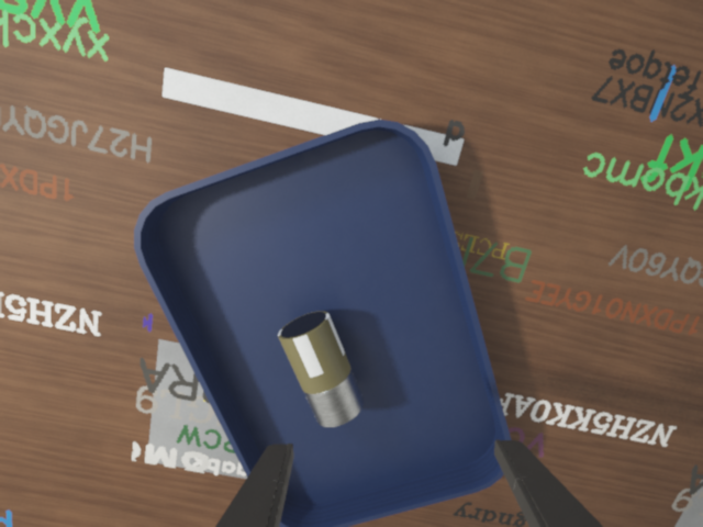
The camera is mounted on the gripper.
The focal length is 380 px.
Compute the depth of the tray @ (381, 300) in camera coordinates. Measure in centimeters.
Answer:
approximately 19.1 cm
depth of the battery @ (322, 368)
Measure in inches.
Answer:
approximately 6.8 in
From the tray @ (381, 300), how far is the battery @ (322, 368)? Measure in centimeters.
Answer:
approximately 4.5 cm
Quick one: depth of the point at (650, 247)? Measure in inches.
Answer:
approximately 7.4 in
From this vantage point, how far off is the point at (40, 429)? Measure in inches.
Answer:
approximately 8.4 in
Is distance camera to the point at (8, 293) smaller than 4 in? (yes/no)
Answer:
no
